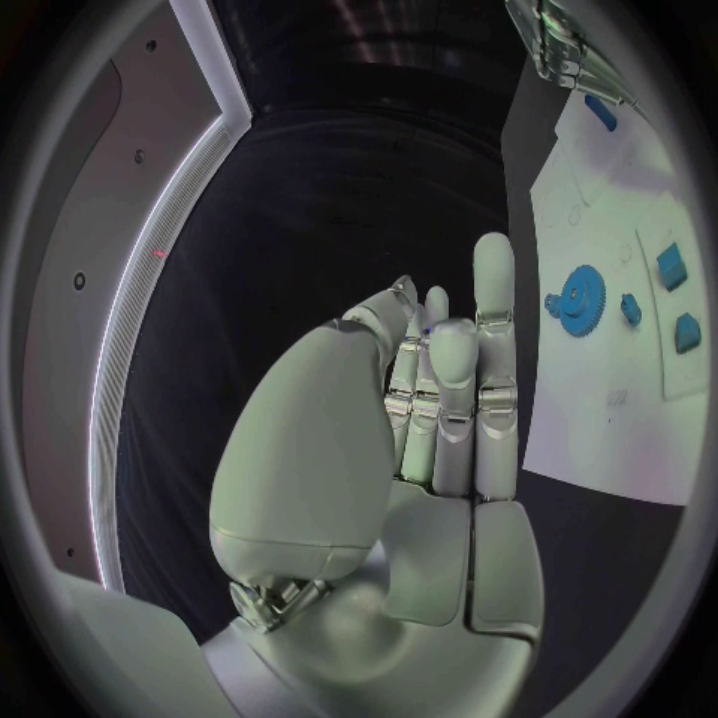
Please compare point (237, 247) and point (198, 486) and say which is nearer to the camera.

Point (198, 486).

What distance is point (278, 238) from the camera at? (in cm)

About 69.4 cm.

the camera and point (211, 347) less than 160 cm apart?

Yes.

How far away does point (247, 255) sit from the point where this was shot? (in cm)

About 70.8 cm.

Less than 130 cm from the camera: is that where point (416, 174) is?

Yes.

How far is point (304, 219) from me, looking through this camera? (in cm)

About 69.0 cm.

